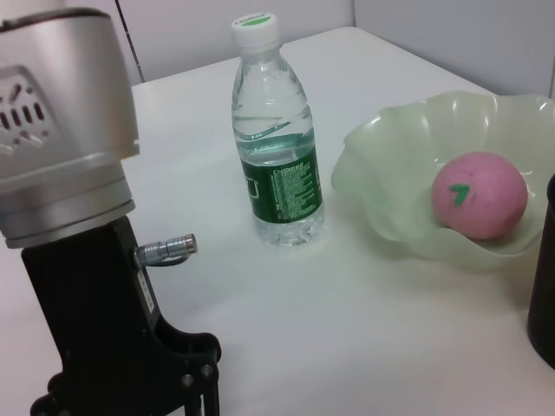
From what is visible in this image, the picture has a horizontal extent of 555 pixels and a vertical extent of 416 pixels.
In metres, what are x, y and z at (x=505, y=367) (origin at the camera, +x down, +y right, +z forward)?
(0.093, 0.131, 0.313)

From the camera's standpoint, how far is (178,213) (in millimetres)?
496

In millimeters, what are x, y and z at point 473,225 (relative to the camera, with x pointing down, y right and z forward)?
(12, 137, 379)

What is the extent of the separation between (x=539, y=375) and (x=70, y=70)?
293 millimetres

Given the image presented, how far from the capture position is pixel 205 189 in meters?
0.53

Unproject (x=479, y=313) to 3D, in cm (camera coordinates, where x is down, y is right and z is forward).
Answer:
(6.8, 12.9, 34.8)

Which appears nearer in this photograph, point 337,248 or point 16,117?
point 16,117

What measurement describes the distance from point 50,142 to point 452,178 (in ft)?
0.92

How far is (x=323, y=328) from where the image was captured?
35.8 centimetres

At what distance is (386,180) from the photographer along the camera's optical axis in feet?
1.51

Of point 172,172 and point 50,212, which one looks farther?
point 172,172

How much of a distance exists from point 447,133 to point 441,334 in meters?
0.21

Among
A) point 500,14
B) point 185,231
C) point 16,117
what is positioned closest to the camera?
point 16,117

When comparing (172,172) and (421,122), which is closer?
(421,122)

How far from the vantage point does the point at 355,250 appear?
416 millimetres

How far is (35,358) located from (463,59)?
555 millimetres

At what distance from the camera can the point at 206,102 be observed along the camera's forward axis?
0.70m

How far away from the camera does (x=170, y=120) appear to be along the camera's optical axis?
0.67m

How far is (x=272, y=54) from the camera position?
356mm

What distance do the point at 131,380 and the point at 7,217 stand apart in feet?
0.30

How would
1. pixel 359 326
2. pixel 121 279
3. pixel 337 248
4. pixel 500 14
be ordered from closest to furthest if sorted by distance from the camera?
pixel 121 279 < pixel 359 326 < pixel 337 248 < pixel 500 14

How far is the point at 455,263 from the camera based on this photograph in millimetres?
387

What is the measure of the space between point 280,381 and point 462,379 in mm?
109
